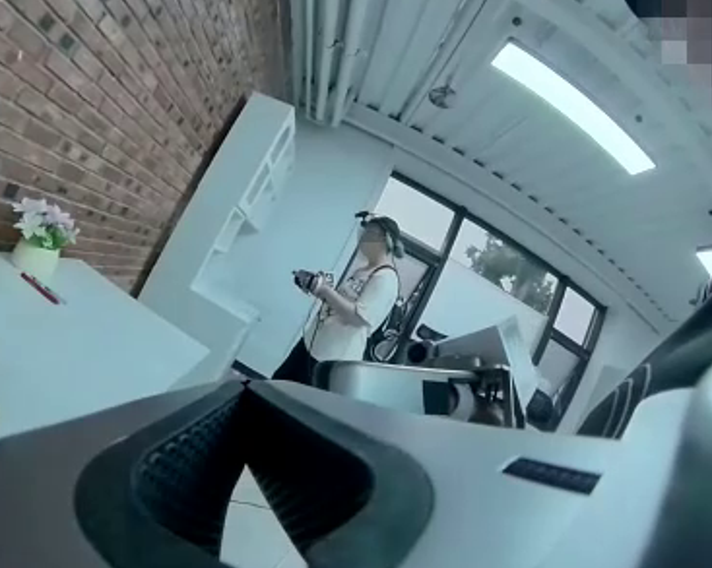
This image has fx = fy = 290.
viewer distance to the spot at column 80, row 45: 34.2 cm
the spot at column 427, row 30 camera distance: 161.3 cm
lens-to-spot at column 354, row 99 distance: 262.5 cm
